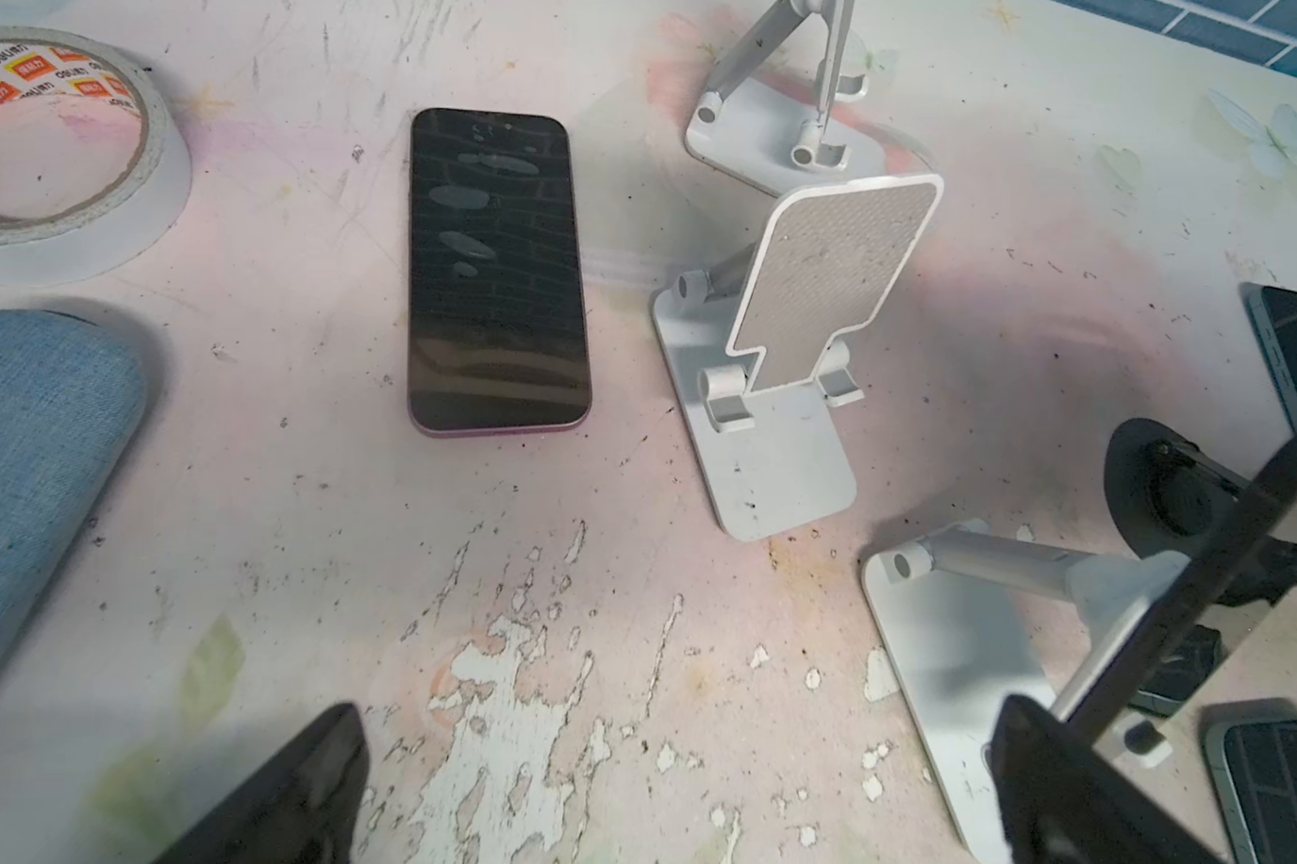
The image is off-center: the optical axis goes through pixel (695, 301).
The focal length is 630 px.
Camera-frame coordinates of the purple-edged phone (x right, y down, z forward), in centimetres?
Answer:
-7.1, 0.3, 25.9
